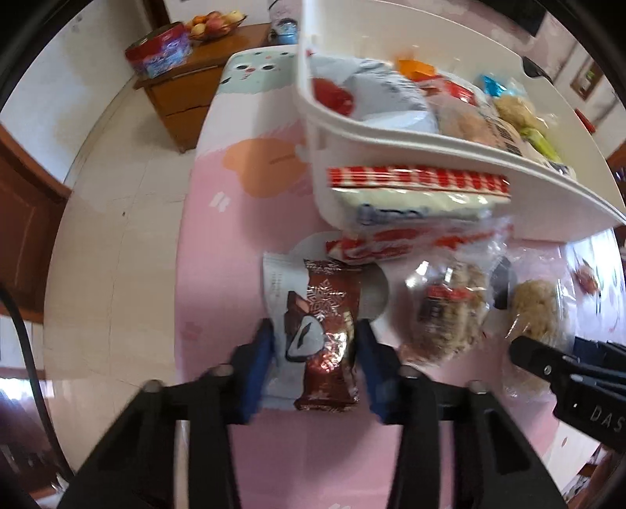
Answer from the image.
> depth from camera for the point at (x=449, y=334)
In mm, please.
About 97mm.
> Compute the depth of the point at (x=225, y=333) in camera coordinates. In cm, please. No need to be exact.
The depth is 12cm.
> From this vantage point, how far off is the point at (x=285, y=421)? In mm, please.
It's about 109mm away.
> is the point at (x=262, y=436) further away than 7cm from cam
Yes.
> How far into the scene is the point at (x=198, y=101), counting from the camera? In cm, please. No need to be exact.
Somewhere near 69cm.
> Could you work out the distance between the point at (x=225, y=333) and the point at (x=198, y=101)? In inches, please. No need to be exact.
Looks like 38in.
